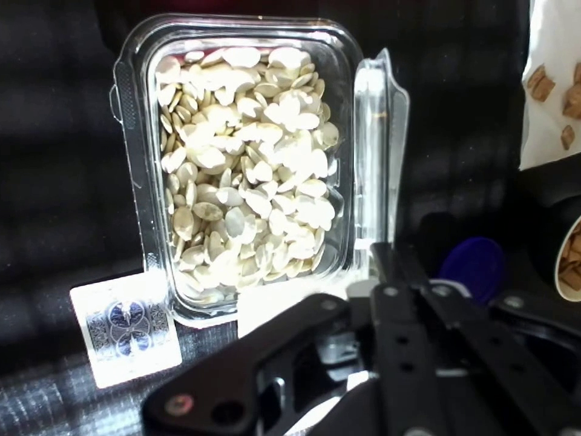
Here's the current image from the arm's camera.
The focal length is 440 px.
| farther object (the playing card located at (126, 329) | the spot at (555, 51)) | The spot at (555, 51) |
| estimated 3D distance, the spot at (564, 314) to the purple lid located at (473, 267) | 377 millimeters |
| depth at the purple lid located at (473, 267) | 466 millimeters |
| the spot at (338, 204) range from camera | 317 millimeters |
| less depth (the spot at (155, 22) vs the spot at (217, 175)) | The spot at (155, 22) |
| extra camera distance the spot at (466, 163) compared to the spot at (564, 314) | 308 millimeters |
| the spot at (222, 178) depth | 296 millimeters |
